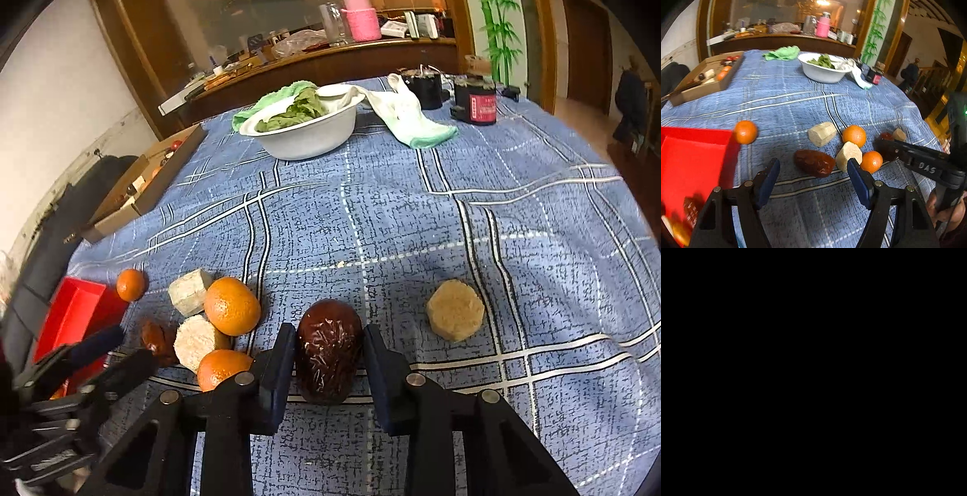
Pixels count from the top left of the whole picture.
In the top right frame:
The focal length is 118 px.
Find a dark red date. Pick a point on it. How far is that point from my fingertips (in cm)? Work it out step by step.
Where the fingertips would meet: pixel (813, 159), depth ≈ 13.1 cm
Dark red date: pixel (815, 162), depth ≈ 12.1 cm
Forward = object depth - fingertip depth = 12.1 - 13.1 = -1.0 cm
Right of the fingertips ≈ 0.2 cm
Down from the fingertips ≈ 0.2 cm
Distance = √(forward² + right² + down²) = √((-1.0)² + 0.2² + 0.2²) = 1.0 cm
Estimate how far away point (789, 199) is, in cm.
11.0
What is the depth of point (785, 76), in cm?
29.1
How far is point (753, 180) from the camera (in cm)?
7.3
